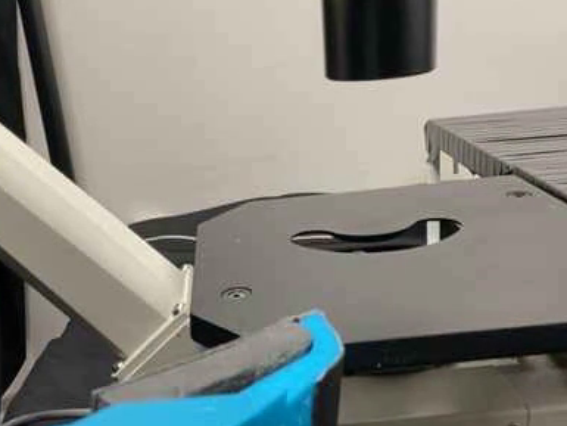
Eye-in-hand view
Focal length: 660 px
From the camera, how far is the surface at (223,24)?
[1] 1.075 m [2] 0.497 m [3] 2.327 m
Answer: 1
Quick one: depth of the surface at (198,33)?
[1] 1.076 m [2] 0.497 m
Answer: 1
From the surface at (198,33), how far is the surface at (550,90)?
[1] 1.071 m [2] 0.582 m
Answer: 2
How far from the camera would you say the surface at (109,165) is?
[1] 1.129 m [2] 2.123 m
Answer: 1
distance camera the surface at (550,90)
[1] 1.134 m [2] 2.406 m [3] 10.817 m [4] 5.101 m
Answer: 1
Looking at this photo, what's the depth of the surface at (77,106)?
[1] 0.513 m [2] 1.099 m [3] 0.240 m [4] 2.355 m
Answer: 2
